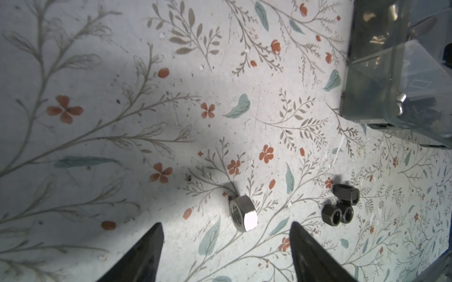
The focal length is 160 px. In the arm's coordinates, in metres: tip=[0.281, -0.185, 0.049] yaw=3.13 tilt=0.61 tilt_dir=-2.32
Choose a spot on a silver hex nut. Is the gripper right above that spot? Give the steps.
Silver hex nut: pixel (243, 213)
Where the gripper would land: (205, 207)
Error right in the image ≈ 0.022 m
Error up in the image ≈ 0.000 m
Image right, in the arm's axes = (cos(yaw), sin(yaw)) = (cos(3.13), sin(3.13)) = (-1.000, 0.012)
Image up, in the arm's axes = (-sin(yaw), cos(yaw)) = (-0.012, -1.000)
Move = error right × image right + error up × image up = 0.022 × (-1.000, 0.012) + 0.000 × (-0.012, -1.000) = (-0.022, 0.000) m
New position = tip + move = (0.281, -0.185) + (-0.022, 0.000) = (0.259, -0.185) m
Length of the move = √((-0.022)² + 0.000²) = 0.022 m
Lined up (within 0.02 m)? 0.022 ≥ 0.02, so no
